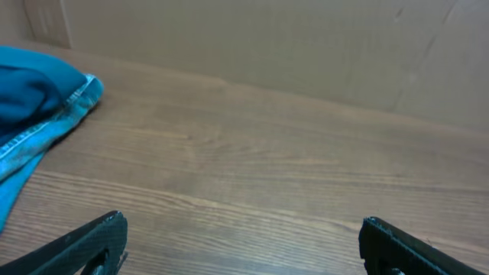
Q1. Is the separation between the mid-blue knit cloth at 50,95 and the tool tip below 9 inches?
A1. No

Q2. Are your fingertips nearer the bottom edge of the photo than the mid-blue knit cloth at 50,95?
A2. Yes

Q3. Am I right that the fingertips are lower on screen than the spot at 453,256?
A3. No

